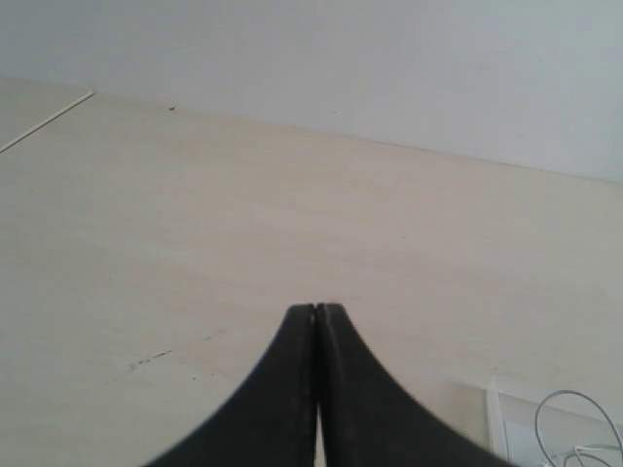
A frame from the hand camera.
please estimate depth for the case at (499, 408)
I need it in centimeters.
32.8cm
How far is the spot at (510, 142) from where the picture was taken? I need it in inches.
26.1in
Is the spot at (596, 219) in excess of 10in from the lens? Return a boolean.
True
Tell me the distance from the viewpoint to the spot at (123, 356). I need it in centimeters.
32.5cm
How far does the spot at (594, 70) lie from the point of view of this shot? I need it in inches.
23.6in
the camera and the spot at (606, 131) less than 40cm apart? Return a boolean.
False
